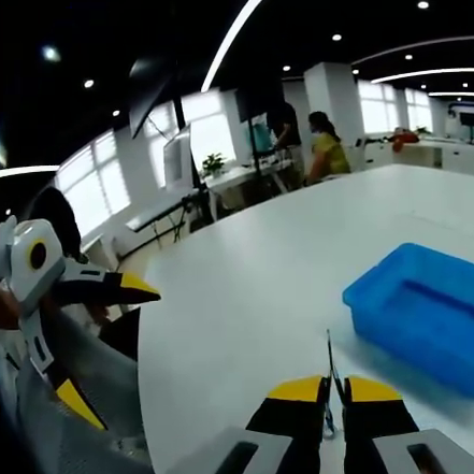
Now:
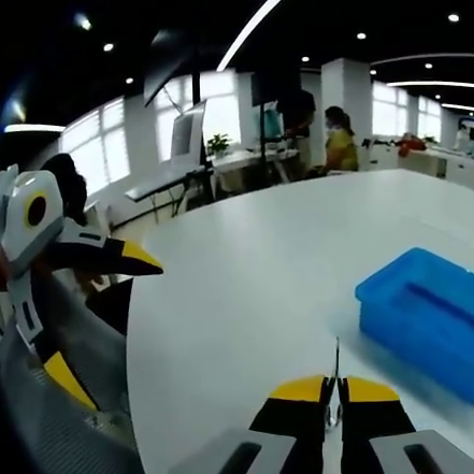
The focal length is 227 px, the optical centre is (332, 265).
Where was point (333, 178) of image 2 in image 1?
[328, 184]
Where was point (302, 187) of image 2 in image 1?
[297, 196]
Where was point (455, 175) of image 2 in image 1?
[451, 163]
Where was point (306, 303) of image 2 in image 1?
[302, 312]
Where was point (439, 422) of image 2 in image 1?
[442, 421]
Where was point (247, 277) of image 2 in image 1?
[246, 293]
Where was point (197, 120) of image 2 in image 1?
[184, 145]
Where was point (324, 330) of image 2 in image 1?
[320, 337]
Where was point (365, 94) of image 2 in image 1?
[351, 94]
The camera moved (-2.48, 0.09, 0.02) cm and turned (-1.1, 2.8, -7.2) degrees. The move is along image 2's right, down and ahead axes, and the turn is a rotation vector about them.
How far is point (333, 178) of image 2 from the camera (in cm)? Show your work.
Same point in image 1: (328, 184)
Lens distortion: small
Corrected for the turn = (328, 184) rotated by (1.1, -2.8, 7.2) degrees = (327, 178)
Shift in x = 327 - 333 = -6 px, too small to triangulate
Depth by eye ≈ 82.8 cm
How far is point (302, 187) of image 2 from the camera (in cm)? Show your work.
Same point in image 1: (297, 196)
Lens distortion: small
Corrected for the turn = (297, 196) rotated by (1.1, -2.8, 7.2) degrees = (295, 186)
Shift in x = 295 - 302 = -7 px, too small to triangulate
Depth by eye ≈ 72.0 cm
